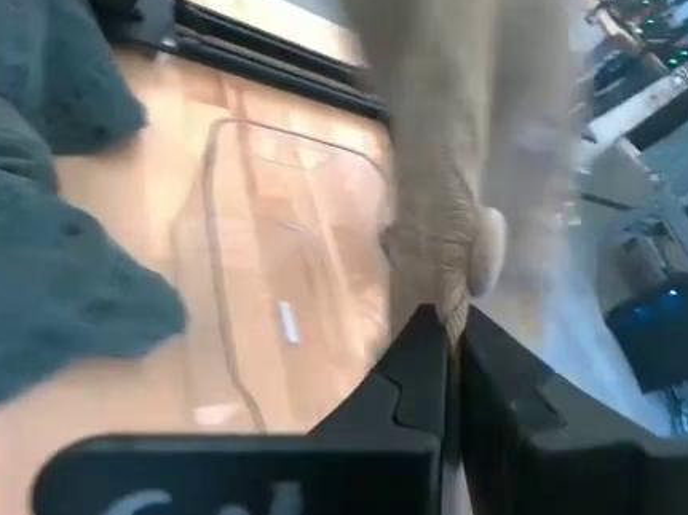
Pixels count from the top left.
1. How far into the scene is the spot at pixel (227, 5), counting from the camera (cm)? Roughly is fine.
64 centimetres
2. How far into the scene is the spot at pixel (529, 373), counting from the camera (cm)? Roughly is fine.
7 centimetres
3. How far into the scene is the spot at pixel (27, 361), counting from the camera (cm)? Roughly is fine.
31 centimetres
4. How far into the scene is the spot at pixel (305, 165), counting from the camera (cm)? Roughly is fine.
59 centimetres
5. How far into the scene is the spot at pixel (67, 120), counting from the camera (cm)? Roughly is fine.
42 centimetres
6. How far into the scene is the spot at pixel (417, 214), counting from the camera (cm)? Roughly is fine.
11 centimetres
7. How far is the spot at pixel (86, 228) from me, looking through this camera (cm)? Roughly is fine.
32 centimetres
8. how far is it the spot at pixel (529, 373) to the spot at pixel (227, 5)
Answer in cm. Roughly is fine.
68 centimetres
